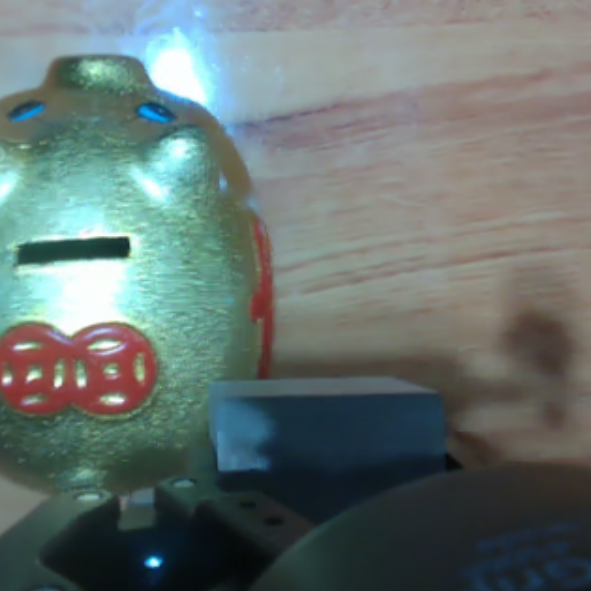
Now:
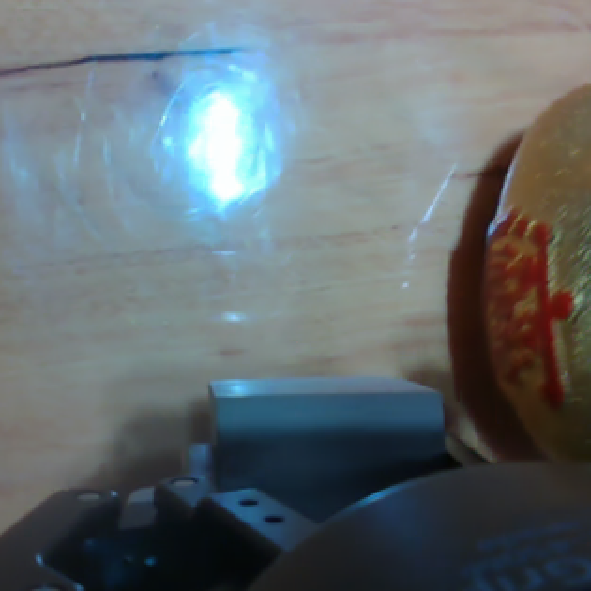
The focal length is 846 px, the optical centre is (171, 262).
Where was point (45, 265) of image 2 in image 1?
out of view
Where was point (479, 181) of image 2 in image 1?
hidden
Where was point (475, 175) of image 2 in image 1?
out of view
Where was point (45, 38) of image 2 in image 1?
out of view
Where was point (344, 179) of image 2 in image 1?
out of view
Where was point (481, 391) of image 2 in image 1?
hidden
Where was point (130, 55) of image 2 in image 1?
out of view
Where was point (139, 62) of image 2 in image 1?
out of view
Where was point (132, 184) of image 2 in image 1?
out of view
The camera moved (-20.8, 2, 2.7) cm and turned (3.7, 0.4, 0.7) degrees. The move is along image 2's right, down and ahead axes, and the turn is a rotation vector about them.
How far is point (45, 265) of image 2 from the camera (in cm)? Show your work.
In image 1: out of view, so can't triangulate
Depth ≈ 35.6 cm
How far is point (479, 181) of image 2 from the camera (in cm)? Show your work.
In image 1: hidden, so can't triangulate
Depth ≈ 35.4 cm
